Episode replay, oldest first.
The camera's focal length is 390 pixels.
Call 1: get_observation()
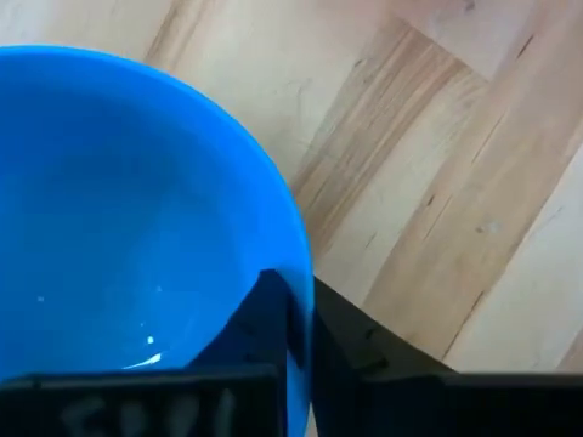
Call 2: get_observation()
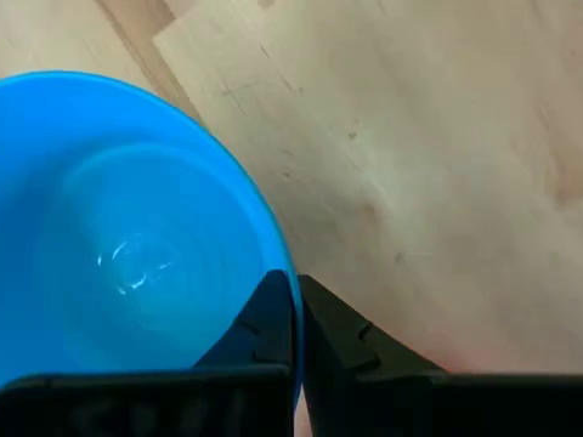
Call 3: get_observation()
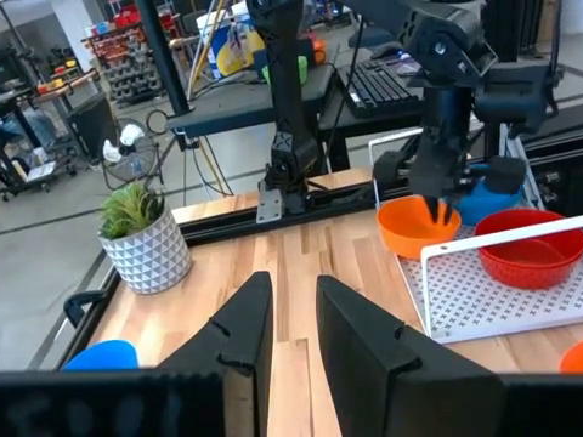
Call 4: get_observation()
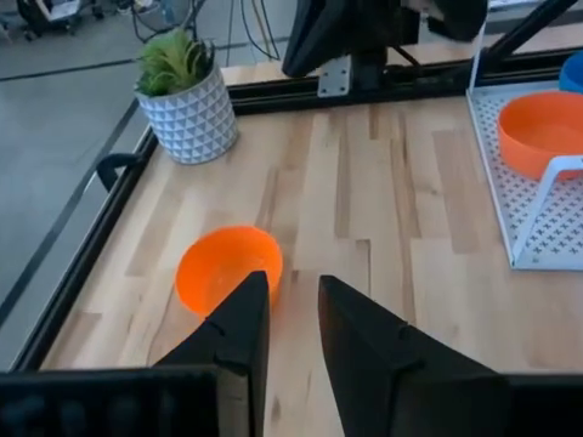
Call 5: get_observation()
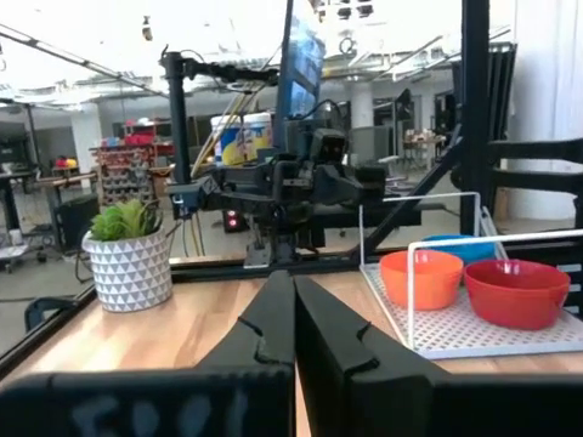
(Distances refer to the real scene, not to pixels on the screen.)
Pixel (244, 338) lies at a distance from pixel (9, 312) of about 3060 mm.
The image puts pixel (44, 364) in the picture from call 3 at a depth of 1818 mm.
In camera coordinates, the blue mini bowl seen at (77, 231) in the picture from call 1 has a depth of 118 mm.
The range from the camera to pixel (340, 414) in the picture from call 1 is 69 mm.
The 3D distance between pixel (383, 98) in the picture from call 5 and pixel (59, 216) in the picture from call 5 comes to 3367 mm.
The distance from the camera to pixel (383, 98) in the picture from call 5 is 4006 mm.
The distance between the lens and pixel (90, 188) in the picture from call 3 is 3657 mm.
